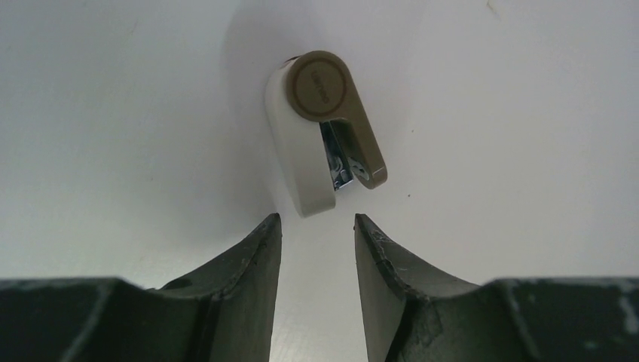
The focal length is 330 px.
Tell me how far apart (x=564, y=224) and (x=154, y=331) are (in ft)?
0.944

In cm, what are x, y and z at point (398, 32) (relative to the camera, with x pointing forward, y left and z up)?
(15.9, -3.8, 7.4)

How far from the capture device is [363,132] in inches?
5.10

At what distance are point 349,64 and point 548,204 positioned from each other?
18.3 cm

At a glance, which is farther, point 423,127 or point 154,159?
point 423,127

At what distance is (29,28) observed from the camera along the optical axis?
0.347 feet

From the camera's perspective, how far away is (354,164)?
0.141 metres

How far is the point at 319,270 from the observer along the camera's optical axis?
6.56 inches

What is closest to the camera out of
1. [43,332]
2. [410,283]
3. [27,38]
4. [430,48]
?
[43,332]

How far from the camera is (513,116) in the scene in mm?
201

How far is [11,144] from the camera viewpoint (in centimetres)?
10.9

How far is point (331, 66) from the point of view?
120 millimetres

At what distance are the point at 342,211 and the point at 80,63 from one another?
0.401 feet

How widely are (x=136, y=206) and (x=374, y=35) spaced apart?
0.129 meters

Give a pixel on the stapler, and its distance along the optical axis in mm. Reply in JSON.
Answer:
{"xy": [324, 128], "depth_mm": 135}

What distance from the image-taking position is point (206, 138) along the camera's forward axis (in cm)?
13.4

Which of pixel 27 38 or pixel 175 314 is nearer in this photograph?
pixel 175 314

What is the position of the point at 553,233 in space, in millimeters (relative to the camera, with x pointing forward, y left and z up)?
(240, -172, -37)
